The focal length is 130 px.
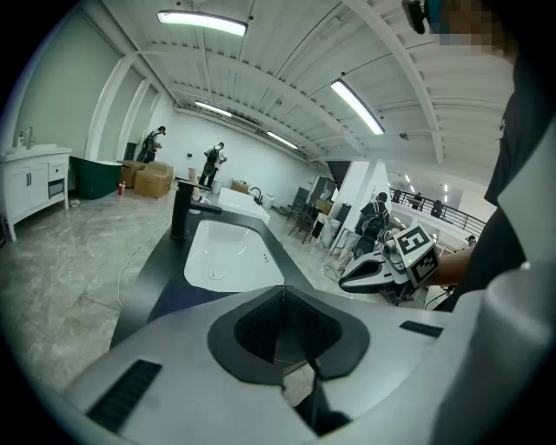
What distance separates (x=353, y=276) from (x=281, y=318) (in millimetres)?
220

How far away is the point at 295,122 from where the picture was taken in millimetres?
3055

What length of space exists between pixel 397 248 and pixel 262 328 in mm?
264

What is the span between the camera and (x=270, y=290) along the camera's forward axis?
0.10 meters

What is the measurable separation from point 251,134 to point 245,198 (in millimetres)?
3151

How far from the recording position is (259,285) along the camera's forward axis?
1.460 feet

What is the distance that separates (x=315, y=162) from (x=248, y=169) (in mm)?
2722

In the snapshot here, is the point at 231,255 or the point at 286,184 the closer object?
the point at 231,255

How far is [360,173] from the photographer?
330.9 centimetres

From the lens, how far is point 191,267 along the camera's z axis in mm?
313

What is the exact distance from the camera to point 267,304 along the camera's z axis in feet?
0.27

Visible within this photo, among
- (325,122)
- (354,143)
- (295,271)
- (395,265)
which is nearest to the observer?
(395,265)

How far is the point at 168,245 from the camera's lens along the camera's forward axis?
30.8 cm

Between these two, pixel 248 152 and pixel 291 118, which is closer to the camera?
pixel 291 118

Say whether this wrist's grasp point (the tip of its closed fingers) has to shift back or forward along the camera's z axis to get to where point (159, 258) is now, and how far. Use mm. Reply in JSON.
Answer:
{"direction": "forward", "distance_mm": 144}

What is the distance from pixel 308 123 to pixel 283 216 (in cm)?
309.8

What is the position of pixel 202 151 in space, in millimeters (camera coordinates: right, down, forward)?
(-2692, -2481, 3905)

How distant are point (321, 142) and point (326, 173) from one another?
168.2cm

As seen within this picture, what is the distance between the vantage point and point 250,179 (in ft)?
15.42

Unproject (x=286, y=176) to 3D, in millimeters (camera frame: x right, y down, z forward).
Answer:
(267, -1802, 5047)

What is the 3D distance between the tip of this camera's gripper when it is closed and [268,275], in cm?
37.2

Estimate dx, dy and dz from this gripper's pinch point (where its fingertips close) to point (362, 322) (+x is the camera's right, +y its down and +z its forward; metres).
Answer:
(0.031, -0.006, -0.063)

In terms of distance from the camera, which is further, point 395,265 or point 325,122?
point 325,122

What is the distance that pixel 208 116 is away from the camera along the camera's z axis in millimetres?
3450

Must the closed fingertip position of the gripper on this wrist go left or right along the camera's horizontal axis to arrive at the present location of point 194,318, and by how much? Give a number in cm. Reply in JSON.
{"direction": "left", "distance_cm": 5.1}

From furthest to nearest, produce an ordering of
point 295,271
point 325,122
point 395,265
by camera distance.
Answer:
point 325,122, point 295,271, point 395,265

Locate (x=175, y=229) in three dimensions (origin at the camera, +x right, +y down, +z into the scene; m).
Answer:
(-0.323, 0.024, 0.343)
